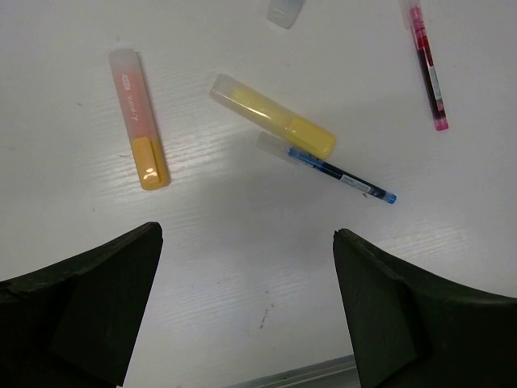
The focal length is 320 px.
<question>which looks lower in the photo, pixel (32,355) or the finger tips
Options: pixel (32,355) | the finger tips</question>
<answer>pixel (32,355)</answer>
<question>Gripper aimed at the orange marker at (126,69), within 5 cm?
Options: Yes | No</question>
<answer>No</answer>
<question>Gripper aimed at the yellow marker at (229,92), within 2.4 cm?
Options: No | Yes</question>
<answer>No</answer>
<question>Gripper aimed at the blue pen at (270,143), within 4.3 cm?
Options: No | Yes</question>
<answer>No</answer>
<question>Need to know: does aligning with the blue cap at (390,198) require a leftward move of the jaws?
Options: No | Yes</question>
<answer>No</answer>
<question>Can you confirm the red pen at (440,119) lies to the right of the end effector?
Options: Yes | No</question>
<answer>Yes</answer>
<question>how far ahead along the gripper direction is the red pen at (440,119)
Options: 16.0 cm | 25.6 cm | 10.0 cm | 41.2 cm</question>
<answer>16.0 cm</answer>
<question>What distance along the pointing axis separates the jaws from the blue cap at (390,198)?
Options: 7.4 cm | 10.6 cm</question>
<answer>10.6 cm</answer>
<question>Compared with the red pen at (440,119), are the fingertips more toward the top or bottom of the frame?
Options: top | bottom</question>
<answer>bottom</answer>
